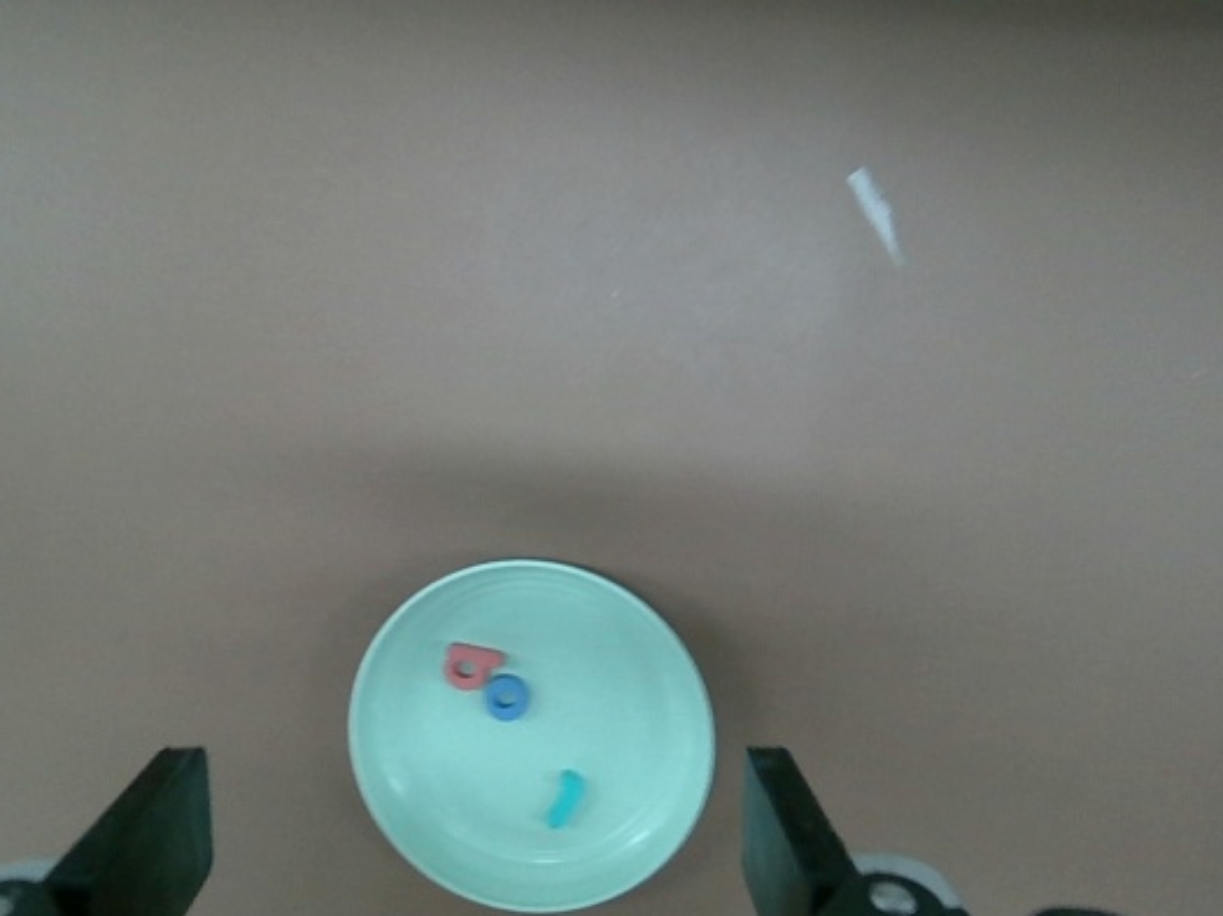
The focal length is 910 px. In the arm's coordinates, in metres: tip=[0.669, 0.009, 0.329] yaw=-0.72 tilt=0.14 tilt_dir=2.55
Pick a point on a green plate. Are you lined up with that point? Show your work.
Green plate: at (439, 786)
Going straight down, the gripper lands at: (601, 473)
Gap right in the picture ≈ -0.093 m
Gap up in the picture ≈ -0.180 m
Picture right, in the arm's axes = (cos(yaw), sin(yaw)) = (cos(-0.72), sin(-0.72)) = (0.752, -0.659)
Picture up, in the arm's axes = (-sin(yaw), cos(yaw)) = (0.659, 0.752)
Move = gap right · picture right + gap up · picture up = -0.093 · (0.752, -0.659) + (-0.180) · (0.659, 0.752) = (-0.189, -0.074) m
Goal = tip + move = (0.669, 0.009) + (-0.189, -0.074) = (0.480, -0.065) m
Distance to move = √((-0.189)² + (-0.074)²) = 0.203 m
Lined up (within 0.02 m)? 0.203 ≥ 0.02, so no
